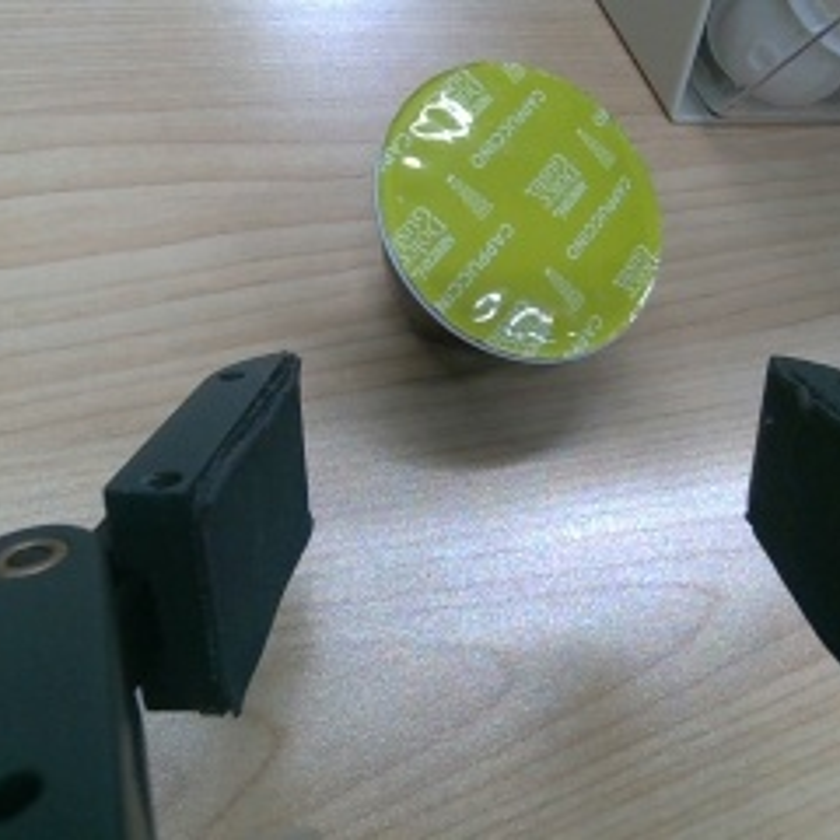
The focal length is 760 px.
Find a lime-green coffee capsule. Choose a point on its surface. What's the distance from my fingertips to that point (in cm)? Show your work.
Where the fingertips would meet: pixel (516, 387), depth ≈ 10.8 cm
Lime-green coffee capsule: pixel (523, 225), depth ≈ 12.7 cm
Forward = object depth − fingertip depth = 12.7 − 10.8 = 1.9 cm
Right of the fingertips ≈ 0.2 cm
Down from the fingertips ≈ -2.8 cm
Total distance = √(forward² + right² + down²) = √(1.9² + 0.2² + (-2.8)²) = 3.4 cm
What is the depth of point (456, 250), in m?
0.122
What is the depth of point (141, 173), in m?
0.163
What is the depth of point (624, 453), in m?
0.147
